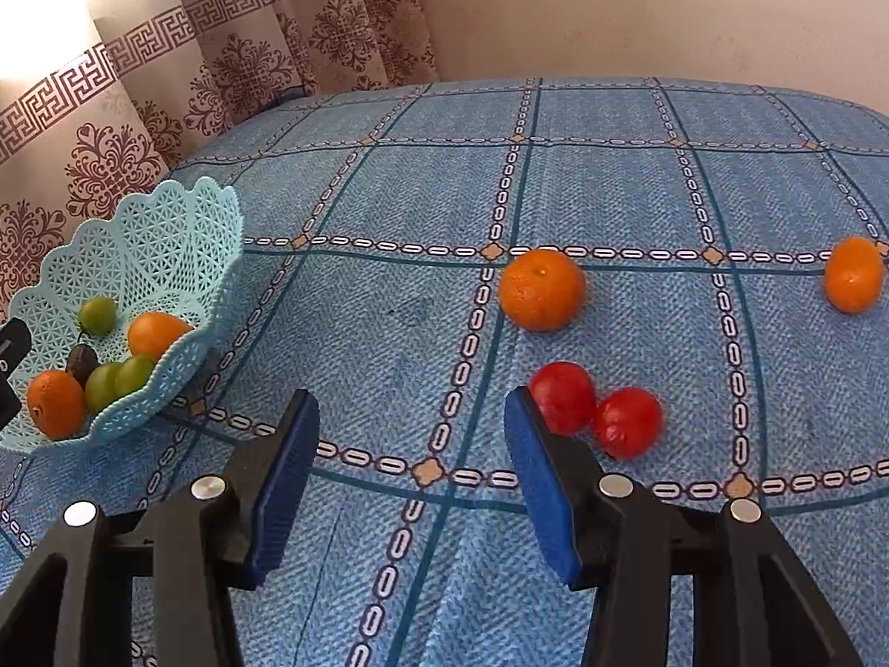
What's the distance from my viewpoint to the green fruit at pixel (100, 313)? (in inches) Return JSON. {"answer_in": 10.4}
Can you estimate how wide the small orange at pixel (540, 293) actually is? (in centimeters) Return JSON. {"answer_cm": 3.9}
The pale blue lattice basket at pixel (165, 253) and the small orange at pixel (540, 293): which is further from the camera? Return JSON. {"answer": "pale blue lattice basket"}
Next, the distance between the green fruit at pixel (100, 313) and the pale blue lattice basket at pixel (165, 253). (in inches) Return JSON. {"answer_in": 2.7}
